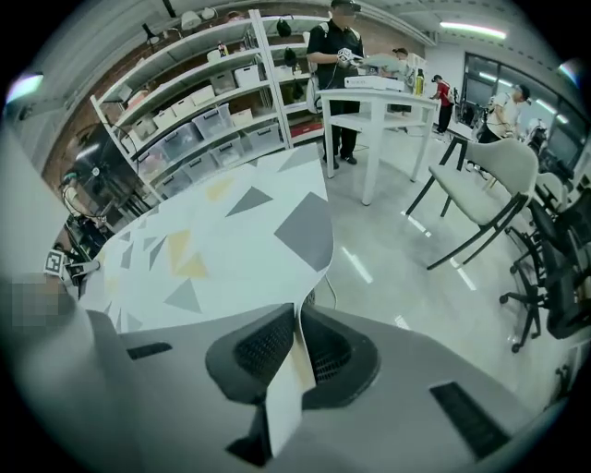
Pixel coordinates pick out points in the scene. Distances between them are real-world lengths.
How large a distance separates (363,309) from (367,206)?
2.606 ft

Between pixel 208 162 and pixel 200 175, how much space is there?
0.22 meters

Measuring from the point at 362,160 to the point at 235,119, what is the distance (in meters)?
1.59

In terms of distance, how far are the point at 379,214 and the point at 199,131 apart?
7.161 feet

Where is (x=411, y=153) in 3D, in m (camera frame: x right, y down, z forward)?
(1.559, -1.200, 1.436)

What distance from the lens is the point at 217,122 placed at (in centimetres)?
118.5

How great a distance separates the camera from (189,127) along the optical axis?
1064 millimetres

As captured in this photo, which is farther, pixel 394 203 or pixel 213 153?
pixel 213 153

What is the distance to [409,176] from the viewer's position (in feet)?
3.89

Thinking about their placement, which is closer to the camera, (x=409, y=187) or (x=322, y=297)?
(x=322, y=297)

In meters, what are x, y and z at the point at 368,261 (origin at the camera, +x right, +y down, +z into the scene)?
(0.451, 0.138, 0.838)

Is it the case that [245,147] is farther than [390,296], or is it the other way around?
[245,147]

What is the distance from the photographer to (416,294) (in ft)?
2.21

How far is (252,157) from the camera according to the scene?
1.67 meters

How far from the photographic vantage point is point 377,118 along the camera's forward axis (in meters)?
0.55

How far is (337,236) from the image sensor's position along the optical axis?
980 millimetres

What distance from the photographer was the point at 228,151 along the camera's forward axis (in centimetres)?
150.7

